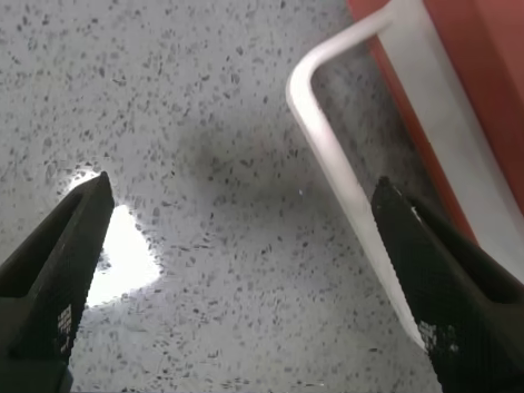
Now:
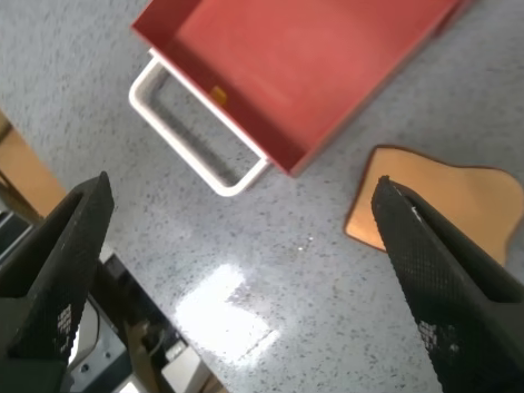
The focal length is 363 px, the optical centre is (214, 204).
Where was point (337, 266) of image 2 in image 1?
out of view
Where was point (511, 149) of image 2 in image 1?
out of view
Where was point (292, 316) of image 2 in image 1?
out of view
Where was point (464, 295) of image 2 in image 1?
on the gripper
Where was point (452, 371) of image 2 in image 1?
on the gripper
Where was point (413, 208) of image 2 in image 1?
on the gripper
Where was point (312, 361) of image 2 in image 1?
out of view
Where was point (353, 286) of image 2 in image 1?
out of view
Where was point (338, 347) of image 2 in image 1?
out of view
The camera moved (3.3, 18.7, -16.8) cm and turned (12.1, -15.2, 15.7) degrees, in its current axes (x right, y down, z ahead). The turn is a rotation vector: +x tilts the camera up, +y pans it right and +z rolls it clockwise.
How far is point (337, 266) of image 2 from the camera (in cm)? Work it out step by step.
Match in image 1: out of view, so can't triangulate
Estimated depth ≈ 32.5 cm
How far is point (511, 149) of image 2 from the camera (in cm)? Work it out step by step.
Match in image 1: out of view, so can't triangulate
Estimated depth ≈ 29.1 cm
